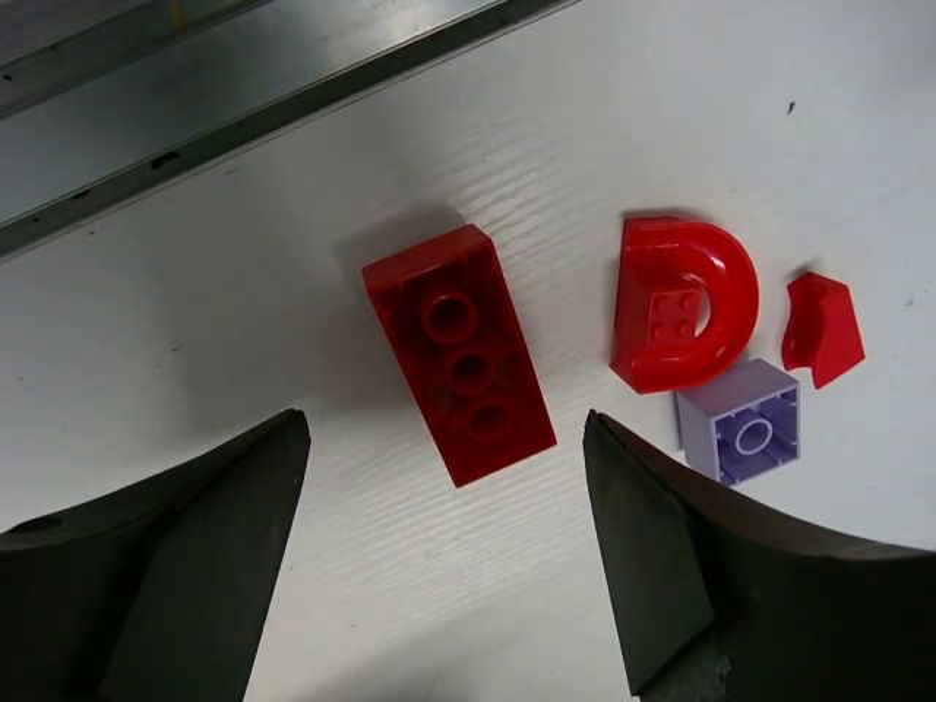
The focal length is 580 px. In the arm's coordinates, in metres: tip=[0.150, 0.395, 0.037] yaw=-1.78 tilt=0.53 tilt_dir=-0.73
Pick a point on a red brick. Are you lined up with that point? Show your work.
Red brick: at (461, 356)
Spot straight below the gripper: (442, 420)
Offset right in the image ≈ 0.005 m
Offset up in the image ≈ 0.018 m
Image right, in the arm's axes = (cos(yaw), sin(yaw)) = (cos(-1.78), sin(-1.78)) = (-0.208, -0.978)
Image up, in the arm's axes = (-sin(yaw), cos(yaw)) = (0.978, -0.208)
Move = offset right · image right + offset up · image up = 0.005 · (-0.208, -0.978) + 0.018 · (0.978, -0.208) = (0.017, -0.009) m
New position = tip + move = (0.150, 0.395) + (0.017, -0.009) = (0.167, 0.386) m
Length of the move = √(0.017² + (-0.009)²) = 0.019 m
Lined up (within 0.02 m)? 0.019 < 0.02, so yes
